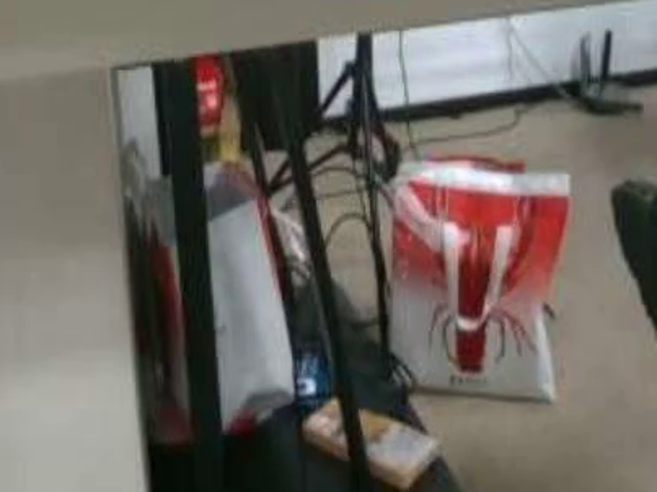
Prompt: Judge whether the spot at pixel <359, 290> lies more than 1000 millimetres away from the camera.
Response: yes

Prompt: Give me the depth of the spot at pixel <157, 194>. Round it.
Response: It's about 118 centimetres away.

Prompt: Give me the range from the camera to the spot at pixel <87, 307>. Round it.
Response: That's 84 centimetres.

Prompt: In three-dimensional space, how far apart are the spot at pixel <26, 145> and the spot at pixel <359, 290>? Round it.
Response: 112 centimetres or so.

